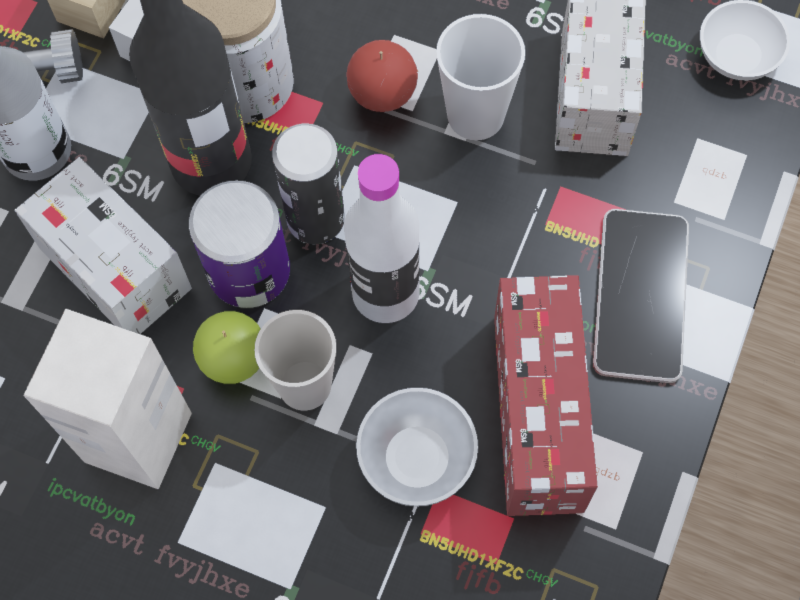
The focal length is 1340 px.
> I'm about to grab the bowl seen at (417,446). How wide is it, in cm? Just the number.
9.9
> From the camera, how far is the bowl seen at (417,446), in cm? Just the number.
113.4
